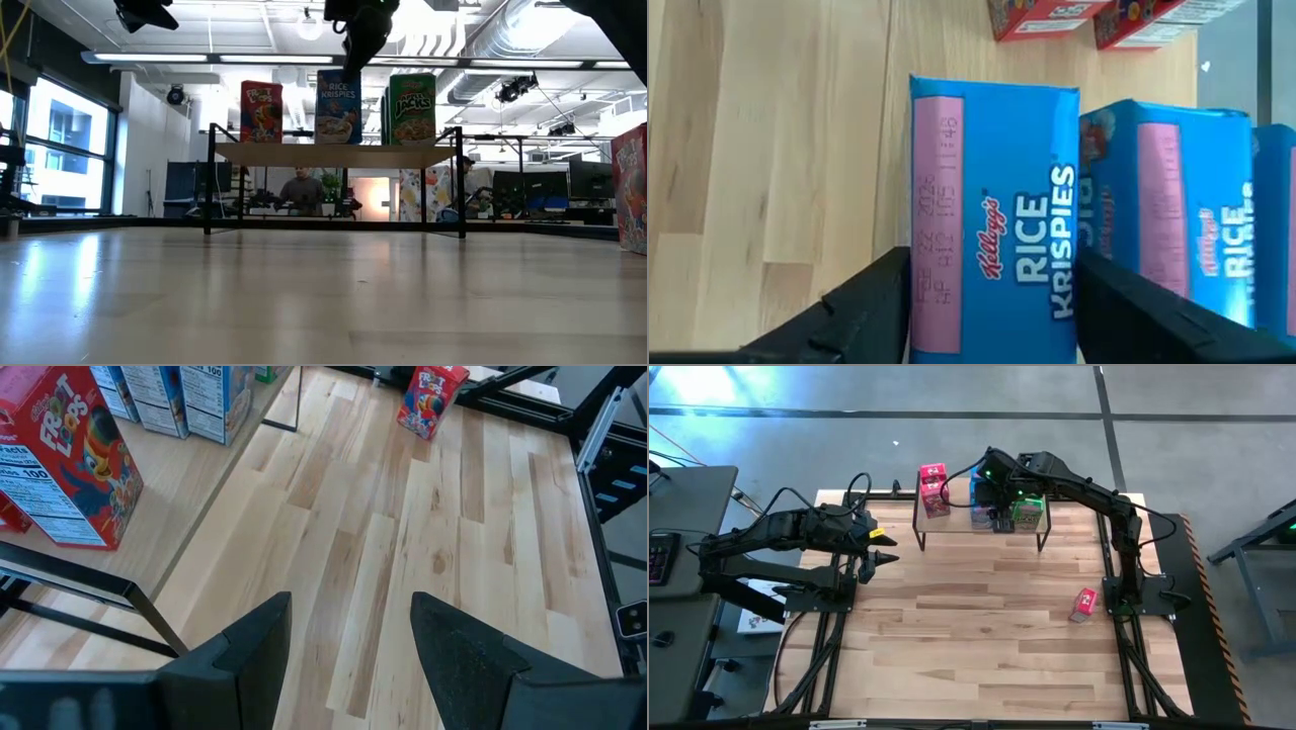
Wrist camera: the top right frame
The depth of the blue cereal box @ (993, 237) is 0.093 meters.
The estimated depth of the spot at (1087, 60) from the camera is 0.254 meters.
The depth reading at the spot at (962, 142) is 0.093 meters.
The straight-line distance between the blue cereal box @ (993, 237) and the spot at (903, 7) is 0.171 meters.
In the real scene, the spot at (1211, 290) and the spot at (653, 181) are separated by 0.358 meters, point to point.
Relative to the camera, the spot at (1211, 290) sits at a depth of 0.110 meters.
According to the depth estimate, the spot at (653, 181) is 0.303 meters from the camera.
